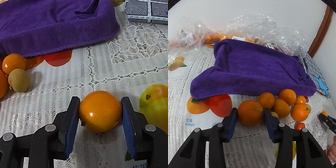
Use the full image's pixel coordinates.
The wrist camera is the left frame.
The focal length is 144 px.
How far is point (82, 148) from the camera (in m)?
0.10
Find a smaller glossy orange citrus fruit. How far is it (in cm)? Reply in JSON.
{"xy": [100, 111], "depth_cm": 9.5}
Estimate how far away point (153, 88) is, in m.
0.13
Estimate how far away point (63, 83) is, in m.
0.15
